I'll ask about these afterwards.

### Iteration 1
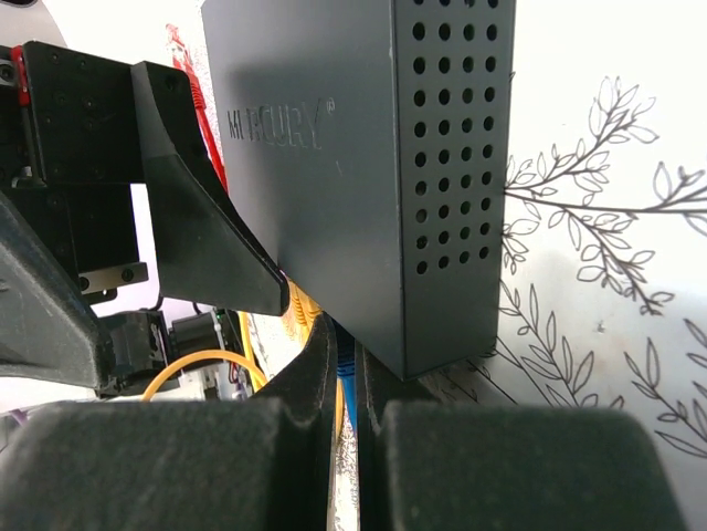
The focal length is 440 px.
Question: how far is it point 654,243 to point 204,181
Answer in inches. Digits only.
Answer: 6.0


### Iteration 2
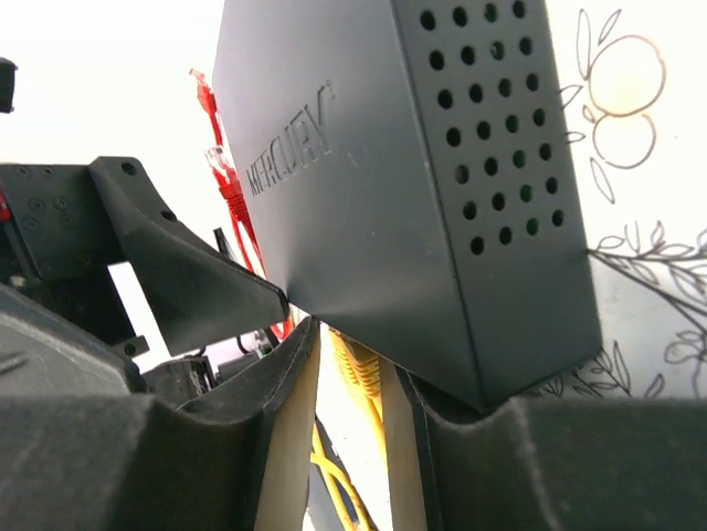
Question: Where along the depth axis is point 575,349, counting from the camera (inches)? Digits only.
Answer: 2.7

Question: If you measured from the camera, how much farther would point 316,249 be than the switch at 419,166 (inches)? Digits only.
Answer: 2.4

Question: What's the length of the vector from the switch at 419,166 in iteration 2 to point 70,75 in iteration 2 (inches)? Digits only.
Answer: 24.4

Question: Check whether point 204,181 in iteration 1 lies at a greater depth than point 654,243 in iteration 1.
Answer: yes

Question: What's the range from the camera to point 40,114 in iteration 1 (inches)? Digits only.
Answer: 6.1

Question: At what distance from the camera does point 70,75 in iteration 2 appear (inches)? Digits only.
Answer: 20.5

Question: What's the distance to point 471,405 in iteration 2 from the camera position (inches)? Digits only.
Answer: 2.7

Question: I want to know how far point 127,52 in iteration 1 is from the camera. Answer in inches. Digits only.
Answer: 22.7

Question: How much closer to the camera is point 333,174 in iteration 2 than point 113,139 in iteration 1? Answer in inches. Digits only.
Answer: 3.4

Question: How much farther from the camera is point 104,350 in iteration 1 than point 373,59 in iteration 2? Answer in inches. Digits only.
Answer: 1.4

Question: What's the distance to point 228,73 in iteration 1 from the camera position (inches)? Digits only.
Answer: 6.4

